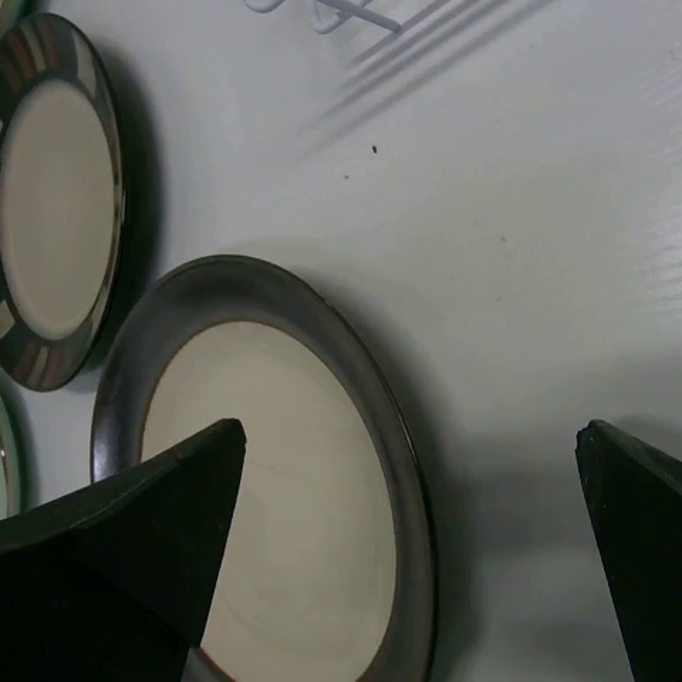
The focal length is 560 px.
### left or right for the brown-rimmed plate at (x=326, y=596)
Left.

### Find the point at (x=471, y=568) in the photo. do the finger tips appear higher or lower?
Higher.

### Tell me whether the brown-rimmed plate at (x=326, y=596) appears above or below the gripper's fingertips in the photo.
Below.

